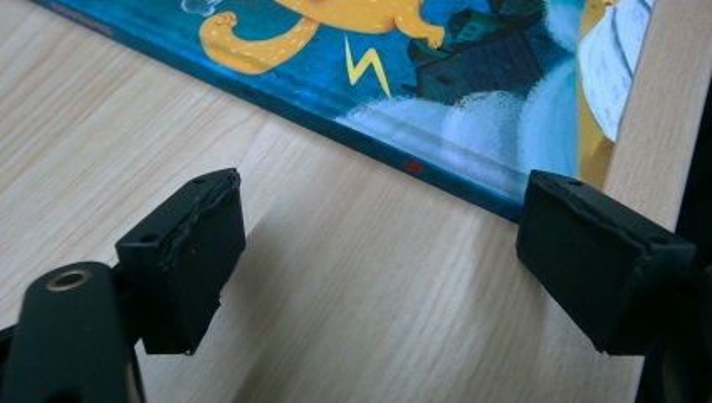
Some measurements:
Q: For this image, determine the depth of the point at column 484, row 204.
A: ~9.9cm
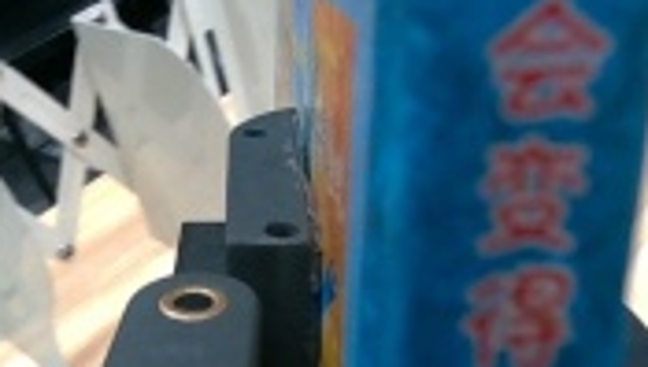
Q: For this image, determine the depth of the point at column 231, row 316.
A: ~7.5cm
